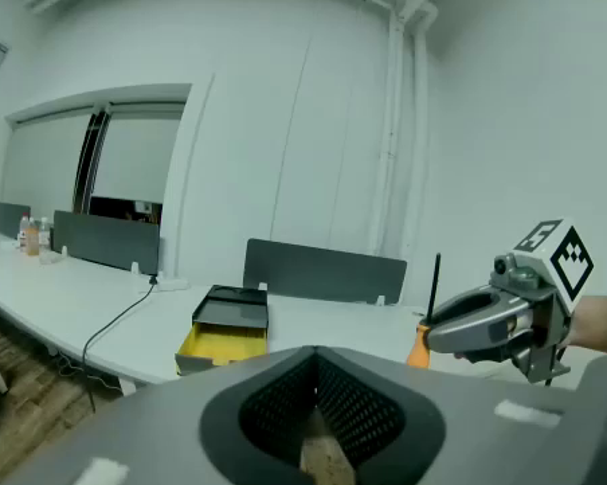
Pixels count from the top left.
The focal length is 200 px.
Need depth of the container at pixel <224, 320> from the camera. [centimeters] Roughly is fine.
50 centimeters

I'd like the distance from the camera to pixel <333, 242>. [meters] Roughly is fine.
1.05 meters

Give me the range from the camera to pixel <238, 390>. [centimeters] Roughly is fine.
6 centimeters

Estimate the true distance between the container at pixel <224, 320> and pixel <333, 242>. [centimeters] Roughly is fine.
69 centimeters

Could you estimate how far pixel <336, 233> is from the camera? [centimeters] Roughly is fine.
105 centimeters

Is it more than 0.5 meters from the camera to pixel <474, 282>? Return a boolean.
true

